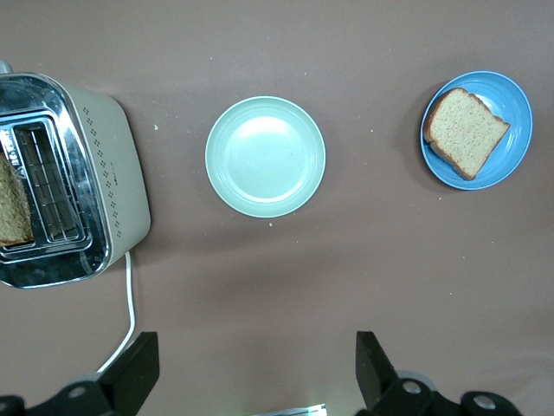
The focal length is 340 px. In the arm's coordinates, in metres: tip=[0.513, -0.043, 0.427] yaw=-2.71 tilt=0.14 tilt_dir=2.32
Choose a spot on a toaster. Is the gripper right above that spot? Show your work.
Toaster: pixel (67, 145)
Spot straight below the gripper: (262, 193)
Offset right in the picture ≈ -0.219 m
Offset up in the picture ≈ 0.092 m
Picture right, in the arm's axes = (cos(yaw), sin(yaw)) = (cos(-2.71), sin(-2.71)) = (-0.908, -0.418)
Picture up, in the arm's axes = (-sin(yaw), cos(yaw)) = (0.418, -0.908)
Move = offset right × picture right + offset up × picture up = -0.219 × (-0.908, -0.418) + 0.092 × (0.418, -0.908) = (0.237, 0.008) m
Target = tip + move = (0.513, -0.043) + (0.237, 0.008) = (0.750, -0.035) m
Length of the move = √(0.237² + 0.008²) = 0.237 m
Lined up (within 0.02 m)? 0.237 ≥ 0.02, so no
